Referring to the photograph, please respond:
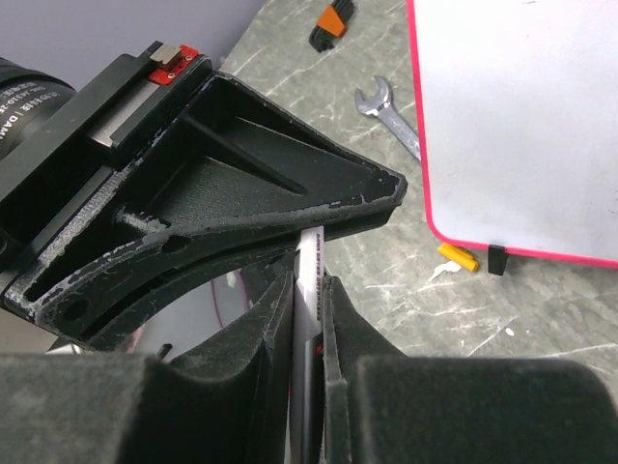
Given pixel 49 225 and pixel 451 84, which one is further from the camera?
pixel 451 84

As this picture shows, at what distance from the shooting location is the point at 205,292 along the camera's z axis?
64.9cm

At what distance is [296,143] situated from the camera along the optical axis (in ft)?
0.519

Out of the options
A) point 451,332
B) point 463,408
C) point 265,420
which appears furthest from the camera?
point 451,332

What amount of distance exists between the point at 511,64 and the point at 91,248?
0.295m

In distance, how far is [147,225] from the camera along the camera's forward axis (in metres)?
0.128

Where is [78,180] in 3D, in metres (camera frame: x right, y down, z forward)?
(-0.072, -0.016, 0.133)

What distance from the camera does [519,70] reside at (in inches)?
11.45

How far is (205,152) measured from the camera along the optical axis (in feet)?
0.502

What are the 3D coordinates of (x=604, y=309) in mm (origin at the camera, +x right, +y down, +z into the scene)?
(243, 64, 331)

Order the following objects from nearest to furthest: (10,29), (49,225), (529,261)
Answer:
(49,225) → (529,261) → (10,29)

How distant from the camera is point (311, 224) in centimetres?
14.6

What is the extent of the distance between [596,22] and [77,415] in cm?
33.0

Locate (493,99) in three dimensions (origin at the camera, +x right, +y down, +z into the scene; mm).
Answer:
(140, -101, 310)

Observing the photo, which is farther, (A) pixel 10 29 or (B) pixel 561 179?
(A) pixel 10 29

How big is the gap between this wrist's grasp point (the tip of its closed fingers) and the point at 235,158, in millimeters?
51

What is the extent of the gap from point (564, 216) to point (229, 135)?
0.277 metres

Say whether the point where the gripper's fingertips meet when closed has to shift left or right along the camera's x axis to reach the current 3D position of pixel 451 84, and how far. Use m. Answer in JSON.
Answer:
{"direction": "right", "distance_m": 0.112}

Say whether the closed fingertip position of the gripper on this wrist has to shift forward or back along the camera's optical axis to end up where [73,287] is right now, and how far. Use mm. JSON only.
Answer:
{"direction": "back", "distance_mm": 34}

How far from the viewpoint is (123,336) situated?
6.09 inches

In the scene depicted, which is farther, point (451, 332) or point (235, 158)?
point (451, 332)

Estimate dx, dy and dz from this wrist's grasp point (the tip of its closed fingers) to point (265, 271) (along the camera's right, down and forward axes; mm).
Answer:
(-60, 35, 425)

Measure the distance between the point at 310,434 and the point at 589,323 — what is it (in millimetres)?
337

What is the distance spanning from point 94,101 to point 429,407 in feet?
0.448

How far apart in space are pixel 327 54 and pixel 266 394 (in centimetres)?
55.0

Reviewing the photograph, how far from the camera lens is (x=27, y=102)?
0.140 metres

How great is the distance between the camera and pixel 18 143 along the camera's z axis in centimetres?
13.5
